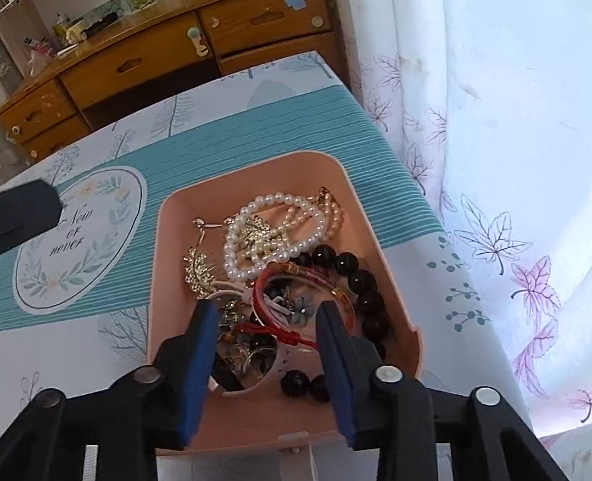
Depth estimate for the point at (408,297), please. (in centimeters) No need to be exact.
20 cm

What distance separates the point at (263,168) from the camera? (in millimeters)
232 mm

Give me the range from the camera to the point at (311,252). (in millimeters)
217 mm

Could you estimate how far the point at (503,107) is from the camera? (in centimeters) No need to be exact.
23 cm

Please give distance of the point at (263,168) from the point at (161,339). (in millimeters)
133 mm

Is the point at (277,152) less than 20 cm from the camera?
no

